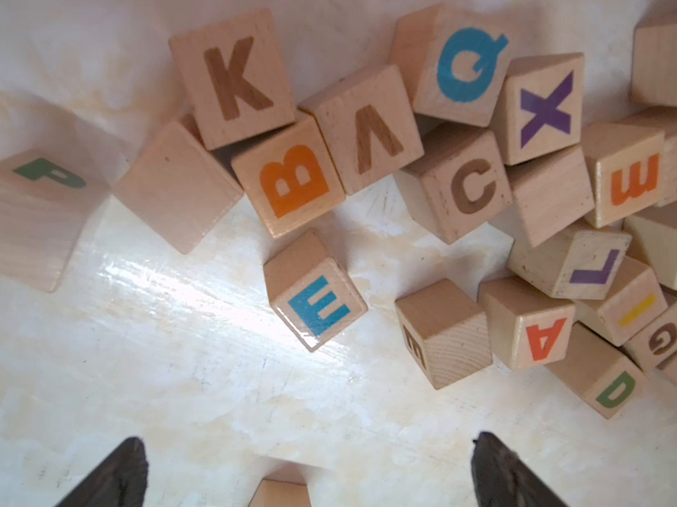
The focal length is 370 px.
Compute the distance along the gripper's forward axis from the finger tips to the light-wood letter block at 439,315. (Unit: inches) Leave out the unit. 3
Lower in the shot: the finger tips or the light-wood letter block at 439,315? The finger tips.
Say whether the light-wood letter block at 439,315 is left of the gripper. No.
